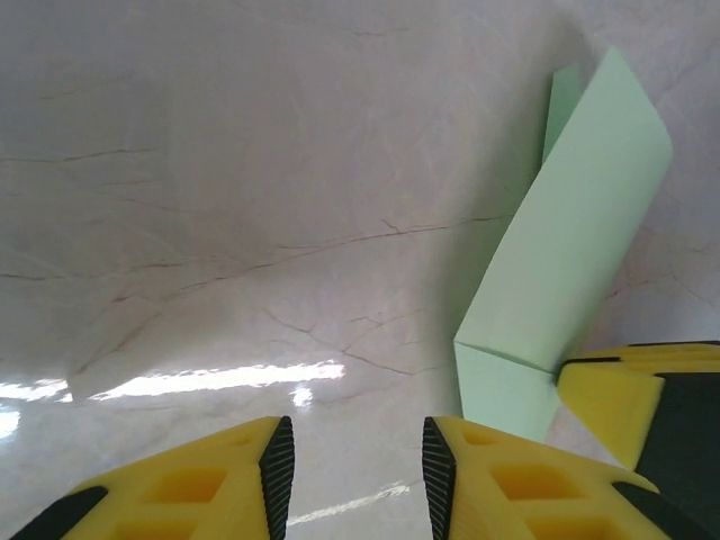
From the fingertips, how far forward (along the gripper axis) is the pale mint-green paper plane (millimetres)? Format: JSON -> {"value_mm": 81}
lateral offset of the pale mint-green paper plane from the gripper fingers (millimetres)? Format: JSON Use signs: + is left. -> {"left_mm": -75}
